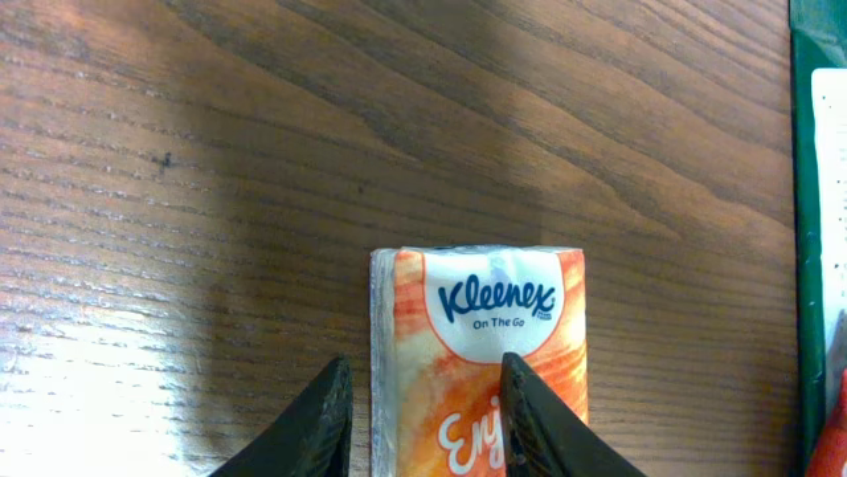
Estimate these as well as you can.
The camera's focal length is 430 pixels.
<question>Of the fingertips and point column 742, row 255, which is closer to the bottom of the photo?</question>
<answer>The fingertips are closer to the bottom edge than point column 742, row 255.</answer>
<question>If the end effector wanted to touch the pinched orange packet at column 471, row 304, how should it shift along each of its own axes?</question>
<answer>You'd move 1 cm right, 2 cm up and 1 cm forward.</answer>
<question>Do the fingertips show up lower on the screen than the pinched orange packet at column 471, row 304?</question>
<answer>Yes.</answer>
